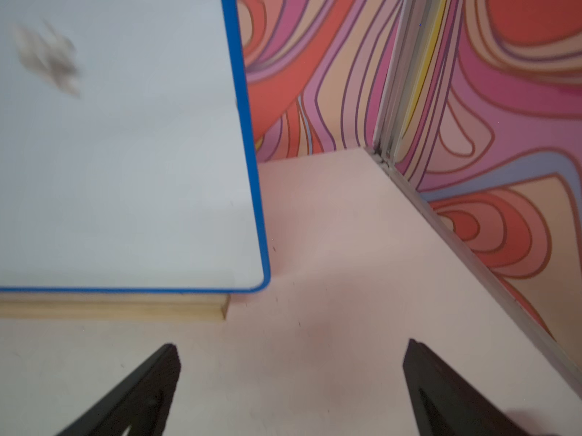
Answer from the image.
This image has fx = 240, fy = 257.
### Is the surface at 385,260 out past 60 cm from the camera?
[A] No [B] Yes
[A] No

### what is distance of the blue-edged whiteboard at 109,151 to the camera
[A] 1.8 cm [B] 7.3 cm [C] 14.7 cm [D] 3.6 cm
[C] 14.7 cm

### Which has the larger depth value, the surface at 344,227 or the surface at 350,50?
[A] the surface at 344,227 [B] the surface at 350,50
[B] the surface at 350,50

